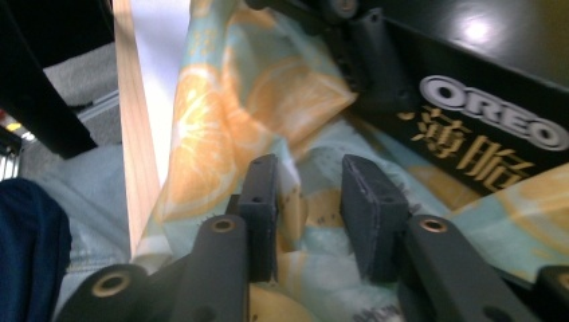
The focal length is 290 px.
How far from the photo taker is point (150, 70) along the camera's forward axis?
8.51 inches

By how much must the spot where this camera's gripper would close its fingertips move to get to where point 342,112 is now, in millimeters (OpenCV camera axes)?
(14, -25, 0)

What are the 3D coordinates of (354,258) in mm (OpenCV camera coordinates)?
(22, 30, 89)

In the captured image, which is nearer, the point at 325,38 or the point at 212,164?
the point at 325,38

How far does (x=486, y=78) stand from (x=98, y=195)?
33.5 cm

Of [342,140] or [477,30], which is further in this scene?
[342,140]

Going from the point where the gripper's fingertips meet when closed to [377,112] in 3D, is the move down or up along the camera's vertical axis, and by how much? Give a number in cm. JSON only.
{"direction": "up", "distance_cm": 2.2}

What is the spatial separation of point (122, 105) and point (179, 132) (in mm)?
142

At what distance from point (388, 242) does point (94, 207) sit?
0.31 m

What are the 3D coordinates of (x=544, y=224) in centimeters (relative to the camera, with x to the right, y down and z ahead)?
(6.2, 1.5, 6.9)

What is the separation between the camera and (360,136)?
0.353 ft

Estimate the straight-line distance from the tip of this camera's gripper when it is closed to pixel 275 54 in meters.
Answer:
0.05

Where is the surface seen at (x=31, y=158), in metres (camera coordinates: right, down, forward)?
(-1.055, -0.006, 1.210)

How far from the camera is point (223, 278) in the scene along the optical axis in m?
0.05

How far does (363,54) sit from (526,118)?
51 millimetres

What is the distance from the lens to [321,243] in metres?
0.10

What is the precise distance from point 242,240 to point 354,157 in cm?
5.0

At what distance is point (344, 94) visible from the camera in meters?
0.10

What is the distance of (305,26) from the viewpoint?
0.08m

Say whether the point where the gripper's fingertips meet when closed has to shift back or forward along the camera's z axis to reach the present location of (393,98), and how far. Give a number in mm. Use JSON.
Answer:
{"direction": "back", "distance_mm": 29}

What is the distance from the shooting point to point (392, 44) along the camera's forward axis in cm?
8.0

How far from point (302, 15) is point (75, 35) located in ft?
5.51

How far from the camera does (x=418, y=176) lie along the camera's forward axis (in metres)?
0.10

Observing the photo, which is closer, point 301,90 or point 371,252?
point 371,252

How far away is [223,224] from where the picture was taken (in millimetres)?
69

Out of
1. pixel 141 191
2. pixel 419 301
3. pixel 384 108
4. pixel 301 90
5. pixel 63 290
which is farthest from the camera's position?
pixel 63 290

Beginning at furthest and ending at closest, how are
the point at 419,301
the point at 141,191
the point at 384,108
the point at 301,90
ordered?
the point at 141,191
the point at 301,90
the point at 384,108
the point at 419,301
